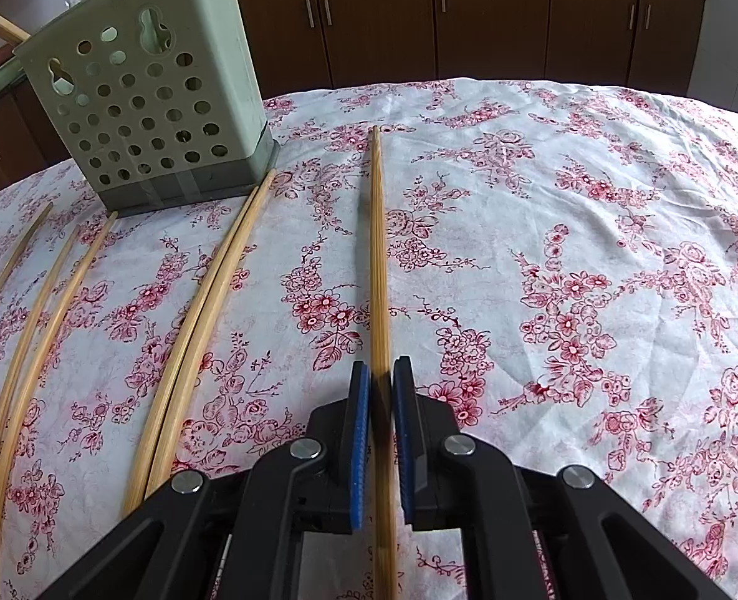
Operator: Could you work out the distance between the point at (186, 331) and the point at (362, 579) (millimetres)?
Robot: Looks like 115 millimeters.
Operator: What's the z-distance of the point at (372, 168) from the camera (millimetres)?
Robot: I'd say 206 millimeters.
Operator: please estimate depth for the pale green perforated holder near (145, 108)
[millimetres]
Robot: Looks like 159 millimeters.
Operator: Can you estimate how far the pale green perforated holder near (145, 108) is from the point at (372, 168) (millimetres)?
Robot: Somewhere around 132 millimeters.
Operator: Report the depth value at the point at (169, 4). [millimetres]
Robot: Around 114 millimeters.
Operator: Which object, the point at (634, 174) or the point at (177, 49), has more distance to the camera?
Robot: The point at (634, 174) lies farther out.
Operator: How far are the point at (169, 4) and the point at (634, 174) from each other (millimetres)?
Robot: I'd say 269 millimeters.
